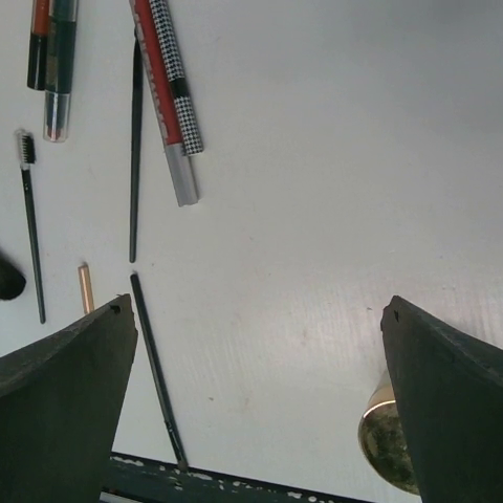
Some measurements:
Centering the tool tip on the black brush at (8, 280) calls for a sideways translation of 23.6 centimeters to the left.
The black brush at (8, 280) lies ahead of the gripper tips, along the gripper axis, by 16.2 centimeters.
